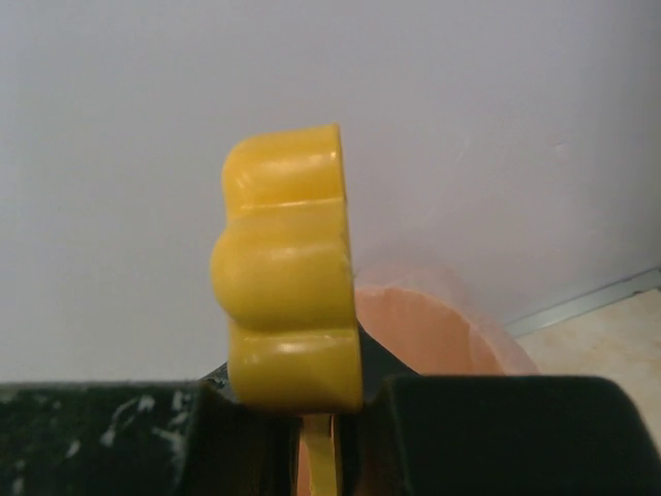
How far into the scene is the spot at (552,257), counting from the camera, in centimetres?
44.4 centimetres.
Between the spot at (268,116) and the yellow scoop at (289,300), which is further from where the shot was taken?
The spot at (268,116) is the farther one.
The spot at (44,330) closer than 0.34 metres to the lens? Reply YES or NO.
NO
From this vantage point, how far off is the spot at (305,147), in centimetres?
The camera is 6.7 centimetres from the spot at (305,147).
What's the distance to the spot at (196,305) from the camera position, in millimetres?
Approximately 448 millimetres.
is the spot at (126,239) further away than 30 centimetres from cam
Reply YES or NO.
YES
